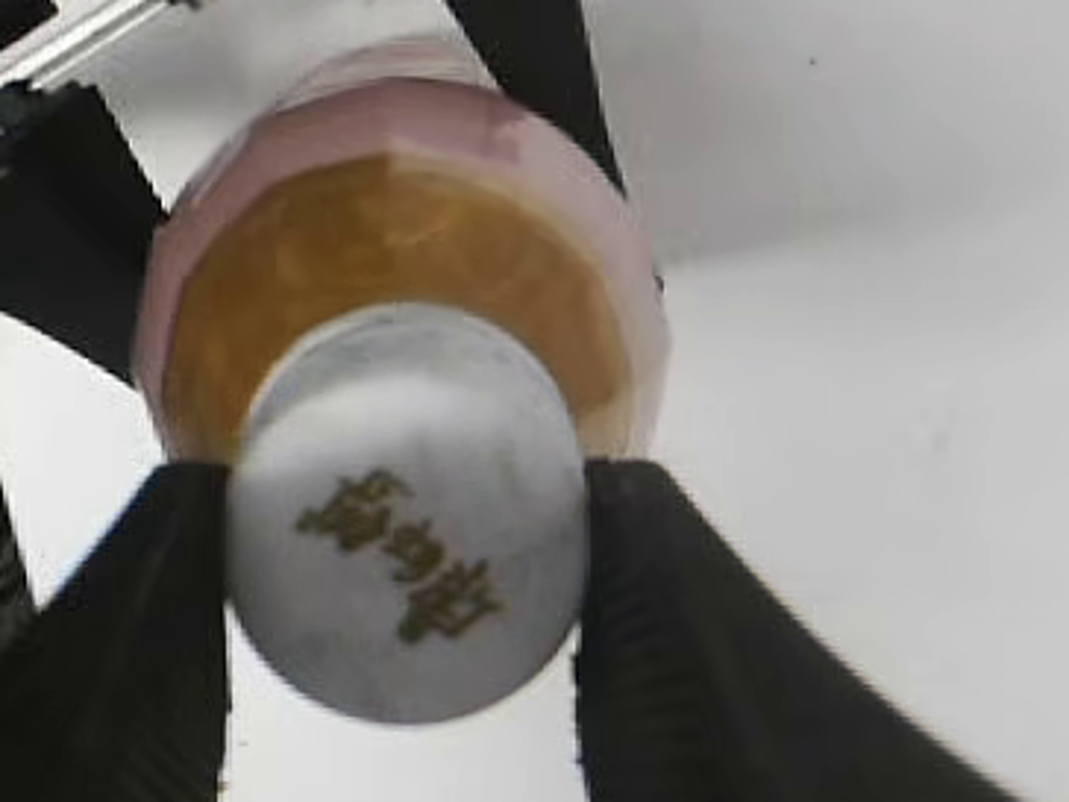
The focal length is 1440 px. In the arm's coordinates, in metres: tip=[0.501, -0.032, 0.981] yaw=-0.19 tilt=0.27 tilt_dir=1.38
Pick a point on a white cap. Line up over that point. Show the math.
White cap: pixel (409, 547)
Going straight down, the gripper lands at: (410, 571)
Gap right in the picture ≈ -0.001 m
Gap up in the picture ≈ 0.009 m
Picture right, in the arm's axes = (cos(yaw), sin(yaw)) = (cos(-0.19), sin(-0.19)) = (0.982, -0.189)
Picture up, in the arm's axes = (-sin(yaw), cos(yaw)) = (0.189, 0.982)
Move = gap right × picture right + gap up × picture up = -0.001 × (0.982, -0.189) + 0.009 × (0.189, 0.982) = (0.001, 0.009) m
Target = tip + move = (0.501, -0.032) + (0.001, 0.009) = (0.502, -0.023) m
Distance to move = √(0.001² + 0.009²) = 0.009 m
Lined up before the move (within 0.02 m)? 0.009 < 0.02, so yes
